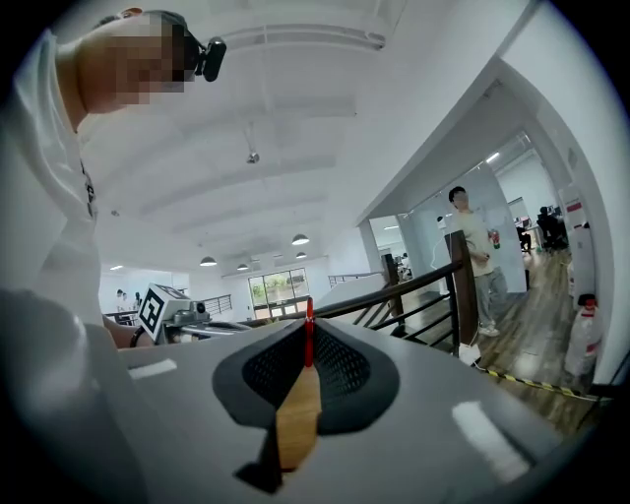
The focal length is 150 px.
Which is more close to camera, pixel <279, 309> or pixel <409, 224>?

Pixel <409, 224>

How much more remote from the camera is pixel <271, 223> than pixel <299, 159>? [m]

2.56 m

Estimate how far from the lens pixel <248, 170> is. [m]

3.04 m

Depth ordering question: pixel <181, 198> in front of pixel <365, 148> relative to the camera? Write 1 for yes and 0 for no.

0

